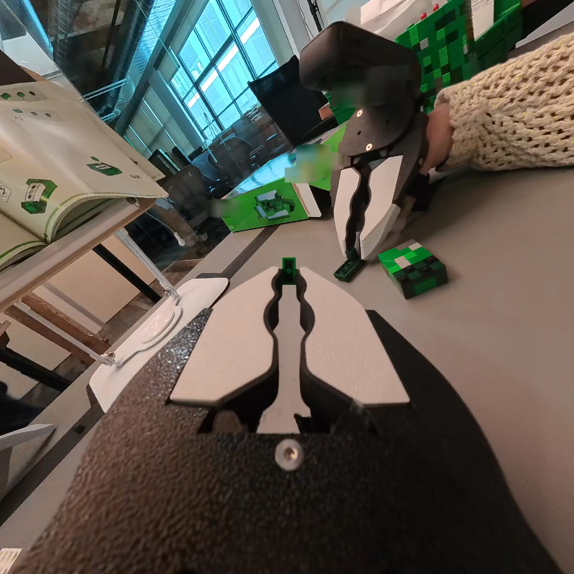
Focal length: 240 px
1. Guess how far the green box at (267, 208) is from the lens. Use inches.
Around 17.5 in.
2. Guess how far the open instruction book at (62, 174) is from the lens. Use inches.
Around 10.1 in.
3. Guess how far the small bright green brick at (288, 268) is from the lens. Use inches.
Around 5.5 in.
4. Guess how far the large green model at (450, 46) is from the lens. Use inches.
Around 10.2 in.
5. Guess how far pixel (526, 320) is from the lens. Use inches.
Around 5.3 in.
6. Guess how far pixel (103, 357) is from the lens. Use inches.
Around 13.1 in.
